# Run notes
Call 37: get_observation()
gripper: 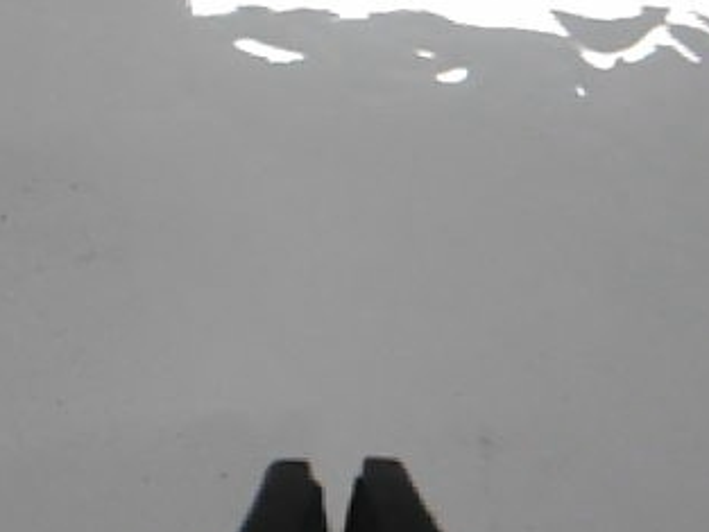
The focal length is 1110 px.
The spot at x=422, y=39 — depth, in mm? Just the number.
176
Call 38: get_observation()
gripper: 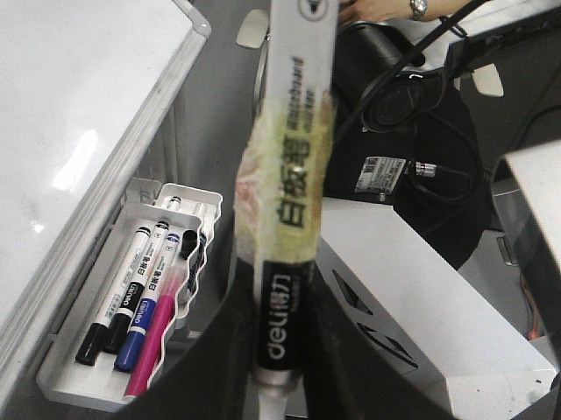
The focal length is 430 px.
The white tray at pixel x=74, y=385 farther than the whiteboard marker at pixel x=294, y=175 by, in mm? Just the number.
256
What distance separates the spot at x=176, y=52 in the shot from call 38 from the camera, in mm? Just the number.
418
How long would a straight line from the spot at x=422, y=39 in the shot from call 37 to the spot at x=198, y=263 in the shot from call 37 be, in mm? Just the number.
50
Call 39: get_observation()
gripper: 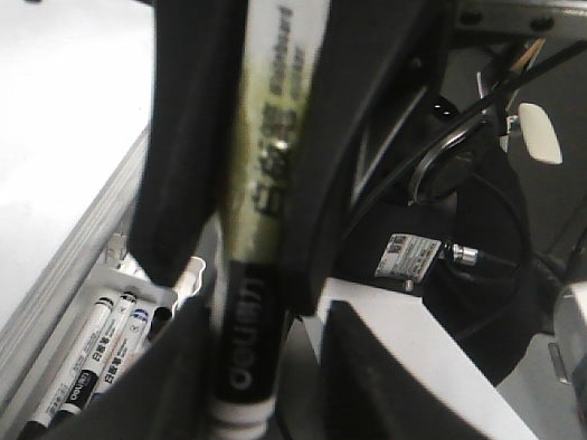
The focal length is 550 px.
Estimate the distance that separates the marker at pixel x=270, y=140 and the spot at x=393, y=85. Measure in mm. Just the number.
31
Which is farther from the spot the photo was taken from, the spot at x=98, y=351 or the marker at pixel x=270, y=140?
spot at x=98, y=351
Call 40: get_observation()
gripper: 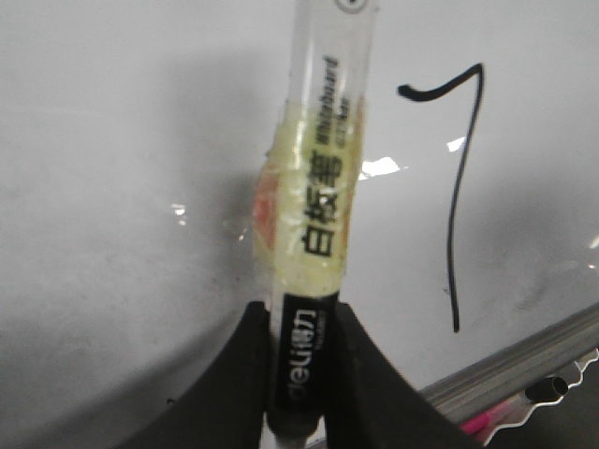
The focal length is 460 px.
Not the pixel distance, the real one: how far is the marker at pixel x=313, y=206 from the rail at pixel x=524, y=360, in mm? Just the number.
166
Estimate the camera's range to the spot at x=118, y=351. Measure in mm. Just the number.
129
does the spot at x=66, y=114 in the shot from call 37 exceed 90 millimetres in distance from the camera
yes
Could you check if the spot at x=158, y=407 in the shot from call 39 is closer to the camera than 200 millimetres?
yes
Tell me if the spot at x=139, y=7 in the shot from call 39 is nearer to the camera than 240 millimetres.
no
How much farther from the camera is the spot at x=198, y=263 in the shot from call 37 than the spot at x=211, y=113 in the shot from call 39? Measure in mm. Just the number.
71
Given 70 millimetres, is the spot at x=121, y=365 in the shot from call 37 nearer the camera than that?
no
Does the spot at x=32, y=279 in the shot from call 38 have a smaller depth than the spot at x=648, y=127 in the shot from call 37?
no
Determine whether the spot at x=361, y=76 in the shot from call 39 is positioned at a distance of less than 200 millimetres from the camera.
yes
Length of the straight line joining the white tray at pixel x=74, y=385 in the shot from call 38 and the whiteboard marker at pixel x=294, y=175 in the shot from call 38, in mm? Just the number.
348
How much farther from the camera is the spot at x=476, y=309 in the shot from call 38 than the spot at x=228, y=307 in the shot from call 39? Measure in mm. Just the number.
357
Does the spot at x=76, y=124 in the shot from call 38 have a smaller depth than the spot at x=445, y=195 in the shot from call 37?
no
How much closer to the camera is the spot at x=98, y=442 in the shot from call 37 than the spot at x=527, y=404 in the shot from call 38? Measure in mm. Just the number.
265
